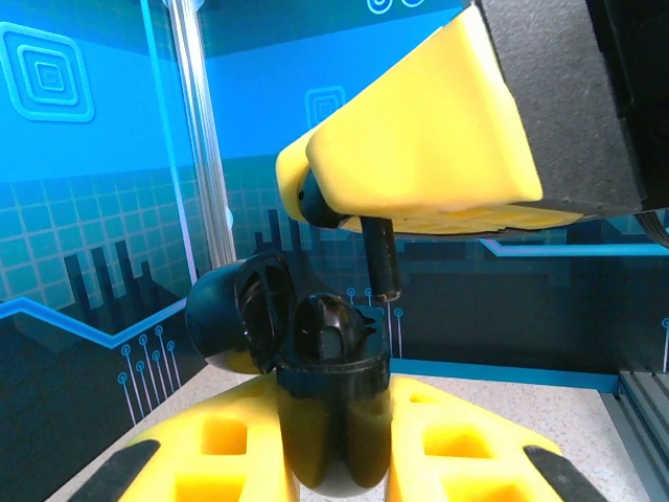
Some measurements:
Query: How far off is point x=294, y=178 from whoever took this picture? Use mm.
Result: 85 millimetres
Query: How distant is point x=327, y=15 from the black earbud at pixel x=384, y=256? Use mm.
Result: 715 millimetres
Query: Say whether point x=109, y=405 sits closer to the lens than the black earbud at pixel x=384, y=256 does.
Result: nope
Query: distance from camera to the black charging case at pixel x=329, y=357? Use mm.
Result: 76 millimetres
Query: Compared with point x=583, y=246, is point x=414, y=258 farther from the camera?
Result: yep
